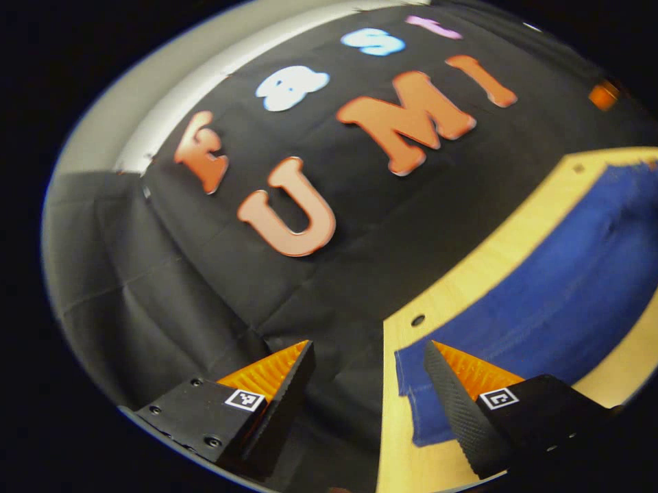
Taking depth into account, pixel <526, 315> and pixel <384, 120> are twenty-nine inches apart.
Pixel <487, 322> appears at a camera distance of fourteen inches.
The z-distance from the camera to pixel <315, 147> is twenty-six inches.
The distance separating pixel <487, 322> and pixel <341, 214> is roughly twenty-three inches.
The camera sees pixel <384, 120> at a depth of twenty-three inches.
